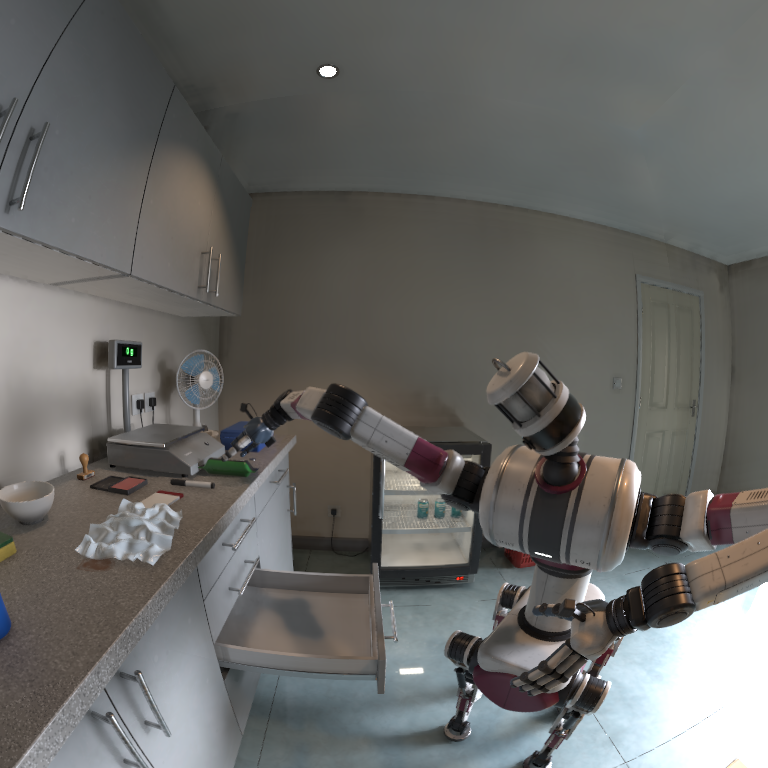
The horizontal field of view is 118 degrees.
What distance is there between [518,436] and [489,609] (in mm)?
1148

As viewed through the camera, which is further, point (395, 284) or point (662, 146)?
point (395, 284)

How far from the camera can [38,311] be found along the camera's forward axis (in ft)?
2.37

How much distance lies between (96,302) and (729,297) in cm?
459.8

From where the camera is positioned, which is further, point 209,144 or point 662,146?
point 662,146

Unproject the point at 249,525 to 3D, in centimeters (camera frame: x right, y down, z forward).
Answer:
(-38.1, 40.1, 96.2)

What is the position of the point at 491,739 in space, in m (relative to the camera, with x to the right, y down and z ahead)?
(0.373, 1.234, 0.840)

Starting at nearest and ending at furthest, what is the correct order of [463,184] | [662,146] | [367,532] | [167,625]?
[167,625], [662,146], [463,184], [367,532]

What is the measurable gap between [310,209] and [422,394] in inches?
55.17

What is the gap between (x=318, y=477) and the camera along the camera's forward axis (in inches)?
91.27

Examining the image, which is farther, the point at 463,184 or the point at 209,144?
the point at 463,184

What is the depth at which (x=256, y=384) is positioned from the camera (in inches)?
89.08

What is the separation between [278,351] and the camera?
2.26 m

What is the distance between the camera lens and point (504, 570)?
6.813ft

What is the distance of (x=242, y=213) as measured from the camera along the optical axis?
5.139 ft

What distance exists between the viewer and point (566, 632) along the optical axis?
0.76 m

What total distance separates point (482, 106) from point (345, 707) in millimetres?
2477

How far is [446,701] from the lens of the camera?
105.7cm

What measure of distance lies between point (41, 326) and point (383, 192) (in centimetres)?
209.3

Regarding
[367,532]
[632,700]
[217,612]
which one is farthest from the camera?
[367,532]

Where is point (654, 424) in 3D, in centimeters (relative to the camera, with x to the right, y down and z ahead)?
(217.6, 32.6, 245.1)

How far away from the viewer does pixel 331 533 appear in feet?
7.69

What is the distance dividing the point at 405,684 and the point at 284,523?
91.4 cm
